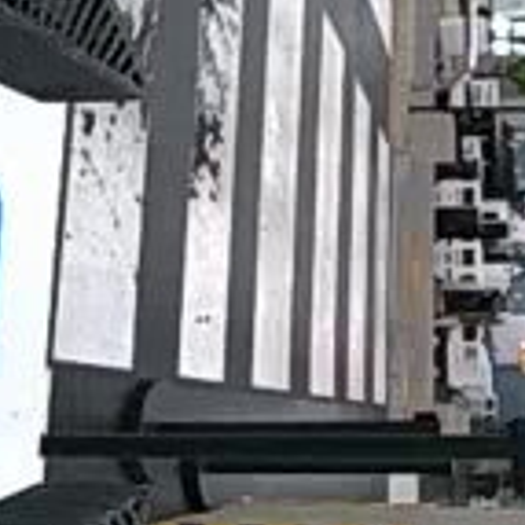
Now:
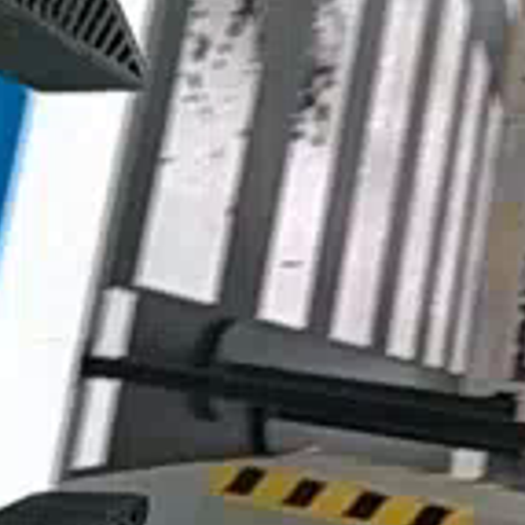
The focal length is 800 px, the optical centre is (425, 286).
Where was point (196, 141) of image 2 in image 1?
[95, 212]
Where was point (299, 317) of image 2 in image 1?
[218, 370]
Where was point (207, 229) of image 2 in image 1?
[116, 297]
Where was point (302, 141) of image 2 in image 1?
[199, 198]
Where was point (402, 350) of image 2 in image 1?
[323, 388]
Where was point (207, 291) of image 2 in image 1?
[124, 357]
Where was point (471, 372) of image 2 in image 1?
[394, 400]
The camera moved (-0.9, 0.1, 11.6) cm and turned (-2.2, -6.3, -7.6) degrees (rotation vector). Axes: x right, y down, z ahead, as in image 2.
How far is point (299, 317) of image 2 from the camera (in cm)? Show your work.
Same point in image 1: (218, 370)
Lens distortion: small
Corrected for the turn = (218, 370) rotated by (2.2, 6.3, 7.6) degrees = (303, 316)
Disparity in x = 303 - 299 = 4 px, too small to triangulate
Depth ≈ 293.6 cm
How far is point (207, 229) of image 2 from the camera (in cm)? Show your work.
Same point in image 1: (116, 297)
Lens distortion: small
Corrected for the turn = (116, 297) rotated by (2.2, 6.3, 7.6) degrees = (216, 233)
Disparity in x = 216 - 207 = 9 px, too small to triangulate
Depth ≈ 218.3 cm
